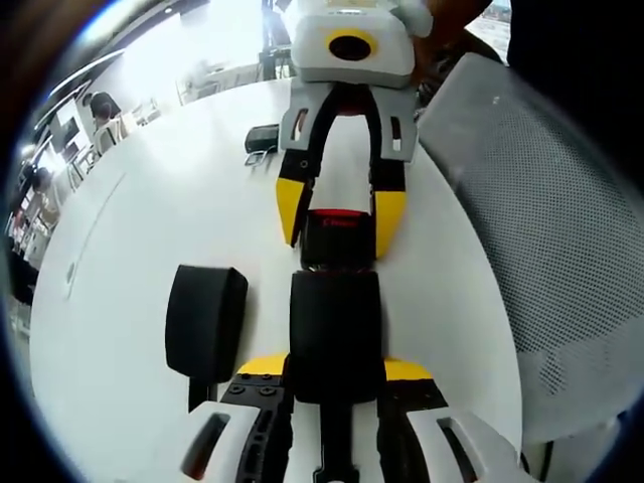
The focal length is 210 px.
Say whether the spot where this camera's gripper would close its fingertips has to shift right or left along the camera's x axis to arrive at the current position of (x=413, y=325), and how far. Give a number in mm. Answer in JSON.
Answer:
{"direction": "right", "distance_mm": 52}

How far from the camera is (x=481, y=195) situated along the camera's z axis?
19.5cm

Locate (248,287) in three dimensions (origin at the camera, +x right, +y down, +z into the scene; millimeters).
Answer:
(-60, 21, 143)

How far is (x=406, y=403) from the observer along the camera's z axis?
6.0 cm

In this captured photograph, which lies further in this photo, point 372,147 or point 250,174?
point 250,174

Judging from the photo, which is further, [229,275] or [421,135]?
[421,135]

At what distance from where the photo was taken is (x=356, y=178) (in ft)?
0.68

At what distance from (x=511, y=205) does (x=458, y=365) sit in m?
0.17

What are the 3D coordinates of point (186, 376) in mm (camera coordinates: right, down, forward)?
(-104, 85, 108)

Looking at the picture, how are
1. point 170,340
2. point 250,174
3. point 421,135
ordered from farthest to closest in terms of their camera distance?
point 421,135 → point 250,174 → point 170,340

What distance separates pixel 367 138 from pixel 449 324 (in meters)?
0.25

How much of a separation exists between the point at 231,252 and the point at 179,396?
0.12 meters

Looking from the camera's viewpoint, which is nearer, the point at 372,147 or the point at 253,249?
the point at 372,147

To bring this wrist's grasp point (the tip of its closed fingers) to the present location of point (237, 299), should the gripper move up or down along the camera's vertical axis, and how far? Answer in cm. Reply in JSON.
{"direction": "up", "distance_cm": 3.2}

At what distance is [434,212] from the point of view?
0.19 meters

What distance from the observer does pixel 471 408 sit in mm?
100

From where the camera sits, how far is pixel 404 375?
7.9 centimetres

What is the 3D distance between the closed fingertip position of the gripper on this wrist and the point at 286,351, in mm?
34

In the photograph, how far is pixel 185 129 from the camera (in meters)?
0.31

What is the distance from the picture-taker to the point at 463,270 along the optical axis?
0.16 metres

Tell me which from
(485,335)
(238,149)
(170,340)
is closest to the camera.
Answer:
(170,340)

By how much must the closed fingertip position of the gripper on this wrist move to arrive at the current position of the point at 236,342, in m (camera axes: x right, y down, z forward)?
(-0.065, -0.003, 0.005)

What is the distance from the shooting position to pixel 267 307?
139mm

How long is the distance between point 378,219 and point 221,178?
0.18 metres

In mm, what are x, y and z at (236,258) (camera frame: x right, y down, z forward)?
(-76, 0, 158)

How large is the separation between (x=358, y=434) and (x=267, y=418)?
81 mm

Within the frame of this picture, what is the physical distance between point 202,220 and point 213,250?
1.66 inches
